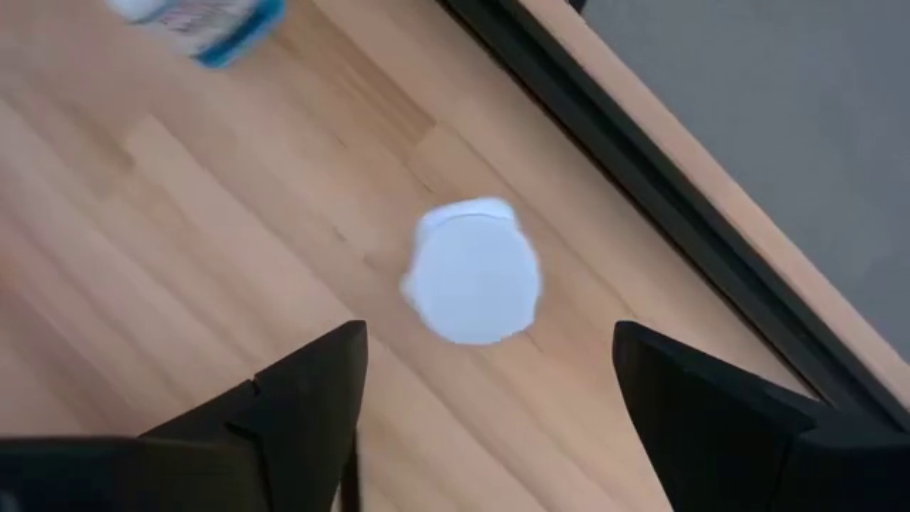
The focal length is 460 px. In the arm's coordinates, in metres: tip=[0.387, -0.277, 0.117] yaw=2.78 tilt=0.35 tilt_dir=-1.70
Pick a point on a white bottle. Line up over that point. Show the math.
White bottle: pixel (209, 27)
Spot straight below the gripper: (494, 318)
Error right in the picture: about -0.116 m
Error up in the picture: about 0.109 m
Picture right, in the arm's axes = (cos(yaw), sin(yaw)) = (cos(2.78), sin(2.78)) = (-0.935, 0.354)
Picture up, in the arm's axes = (-sin(yaw), cos(yaw)) = (-0.354, -0.935)
Move = error right * picture right + error up * picture up = -0.116 * (-0.935, 0.354) + 0.109 * (-0.354, -0.935) = (0.070, -0.143) m
Target = tip + move = (0.387, -0.277) + (0.070, -0.143) = (0.457, -0.420) m
Distance to move = sqrt(0.070^2 + (-0.143)^2) = 0.159 m
Lined up already (within 0.02 m)? 0.159 >= 0.02, so no
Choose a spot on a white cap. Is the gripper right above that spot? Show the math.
White cap: pixel (472, 282)
Spot straight below the gripper: (494, 318)
Error right in the picture: about -0.007 m
Error up in the picture: about 0.010 m
Picture right, in the arm's axes = (cos(yaw), sin(yaw)) = (cos(2.78), sin(2.78)) = (-0.935, 0.354)
Picture up, in the arm's axes = (-sin(yaw), cos(yaw)) = (-0.354, -0.935)
Move = error right * picture right + error up * picture up = -0.007 * (-0.935, 0.354) + 0.010 * (-0.354, -0.935) = (0.003, -0.012) m
Target = tip + move = (0.387, -0.277) + (0.003, -0.012) = (0.390, -0.289) m
Distance to move = sqrt(0.003^2 + (-0.012)^2) = 0.012 m
Lined up (within 0.02 m)? 0.012 < 0.02, so yes
